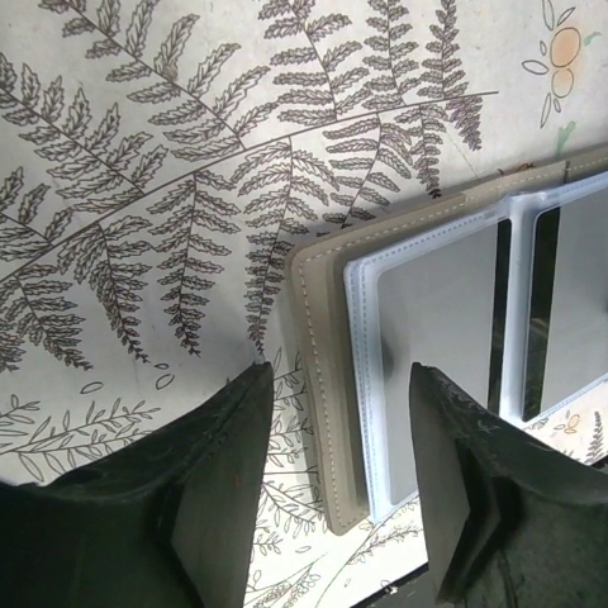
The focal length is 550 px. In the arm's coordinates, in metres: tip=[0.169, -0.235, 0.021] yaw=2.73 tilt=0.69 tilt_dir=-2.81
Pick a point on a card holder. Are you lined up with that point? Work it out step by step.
Card holder: pixel (421, 285)
Where the gripper would land, going straight down: (334, 370)
Gap right in the picture: about 0.026 m
Gap up in the picture: about 0.020 m
Picture right, in the arm's axes = (cos(yaw), sin(yaw)) = (cos(2.73), sin(2.73)) = (-0.916, 0.400)
Picture up, in the arm's axes = (-sin(yaw), cos(yaw)) = (-0.400, -0.916)
Move = gap right * picture right + gap up * picture up = 0.026 * (-0.916, 0.400) + 0.020 * (-0.400, -0.916) = (-0.032, -0.008) m
Target = tip + move = (0.169, -0.235) + (-0.032, -0.008) = (0.137, -0.243) m
Distance to move = sqrt((-0.032)^2 + (-0.008)^2) = 0.033 m
Lined up (within 0.02 m)? 0.033 >= 0.02, so no
